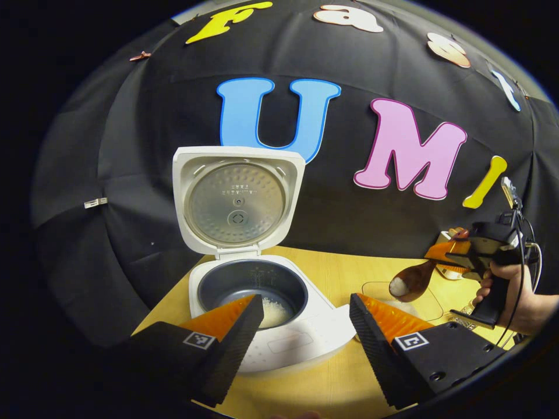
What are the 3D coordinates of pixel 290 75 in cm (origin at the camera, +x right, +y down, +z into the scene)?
(1.1, -39.4, 36.5)

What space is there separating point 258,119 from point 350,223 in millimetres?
465

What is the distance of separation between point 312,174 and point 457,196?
0.550 metres

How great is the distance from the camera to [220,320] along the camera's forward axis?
0.097 m

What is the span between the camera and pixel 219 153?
0.871ft

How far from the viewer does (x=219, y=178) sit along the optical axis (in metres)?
0.297

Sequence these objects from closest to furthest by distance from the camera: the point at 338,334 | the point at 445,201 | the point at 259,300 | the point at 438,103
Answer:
the point at 259,300, the point at 338,334, the point at 438,103, the point at 445,201

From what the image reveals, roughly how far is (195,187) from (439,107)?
65.6 centimetres

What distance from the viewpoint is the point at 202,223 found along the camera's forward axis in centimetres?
33.1

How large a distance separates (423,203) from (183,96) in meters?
0.873

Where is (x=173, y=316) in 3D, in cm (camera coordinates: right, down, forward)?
(-25.7, 27.0, 31.0)

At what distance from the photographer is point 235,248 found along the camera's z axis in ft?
1.277

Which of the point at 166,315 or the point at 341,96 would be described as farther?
the point at 341,96

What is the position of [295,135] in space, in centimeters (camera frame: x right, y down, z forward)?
(3.6, -21.9, 45.0)

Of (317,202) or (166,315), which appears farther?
(317,202)

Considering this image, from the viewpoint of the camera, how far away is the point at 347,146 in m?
0.447

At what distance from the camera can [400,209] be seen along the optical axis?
0.522 meters

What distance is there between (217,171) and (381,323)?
11.88 inches

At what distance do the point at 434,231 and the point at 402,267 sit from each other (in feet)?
0.713

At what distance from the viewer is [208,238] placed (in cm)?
35.3

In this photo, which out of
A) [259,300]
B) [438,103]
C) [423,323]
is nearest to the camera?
[423,323]

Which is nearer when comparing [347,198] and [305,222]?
[347,198]

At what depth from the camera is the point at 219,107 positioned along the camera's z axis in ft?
1.408
